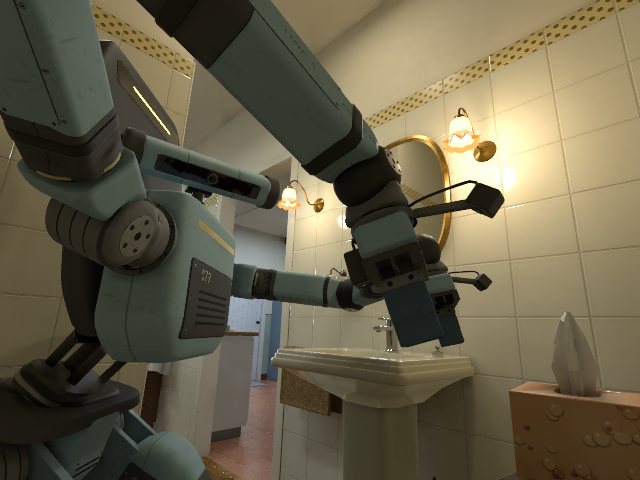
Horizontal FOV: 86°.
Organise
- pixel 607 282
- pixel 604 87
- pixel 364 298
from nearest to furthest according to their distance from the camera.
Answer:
1. pixel 364 298
2. pixel 607 282
3. pixel 604 87

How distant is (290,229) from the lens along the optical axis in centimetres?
214.2

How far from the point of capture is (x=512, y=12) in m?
1.396

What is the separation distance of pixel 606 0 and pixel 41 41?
63.85 inches

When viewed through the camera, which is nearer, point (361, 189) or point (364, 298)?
point (361, 189)

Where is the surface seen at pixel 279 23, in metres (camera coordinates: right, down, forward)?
(-0.034, -0.180, 0.282)

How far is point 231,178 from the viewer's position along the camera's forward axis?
790 mm

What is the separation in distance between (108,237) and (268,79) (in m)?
0.325

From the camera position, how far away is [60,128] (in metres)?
0.341

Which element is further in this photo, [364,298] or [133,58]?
[133,58]

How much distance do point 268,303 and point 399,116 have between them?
17.742ft

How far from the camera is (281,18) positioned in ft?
0.956

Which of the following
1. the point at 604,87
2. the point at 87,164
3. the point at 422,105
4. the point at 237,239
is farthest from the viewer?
the point at 237,239

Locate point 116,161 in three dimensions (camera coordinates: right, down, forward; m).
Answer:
(-0.252, -0.097, 0.421)

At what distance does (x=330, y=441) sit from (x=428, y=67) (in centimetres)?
184.2

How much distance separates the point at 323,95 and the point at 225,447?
3060 millimetres

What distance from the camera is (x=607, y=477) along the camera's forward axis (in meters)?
0.310

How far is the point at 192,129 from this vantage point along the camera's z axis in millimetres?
3342

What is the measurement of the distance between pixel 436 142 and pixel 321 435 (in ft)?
4.835

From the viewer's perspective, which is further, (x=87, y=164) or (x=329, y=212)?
(x=329, y=212)

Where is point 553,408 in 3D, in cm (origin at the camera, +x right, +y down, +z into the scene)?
(23.7, 17.1, 34.5)

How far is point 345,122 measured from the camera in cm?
31.3

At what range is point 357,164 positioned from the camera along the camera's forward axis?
0.353 metres
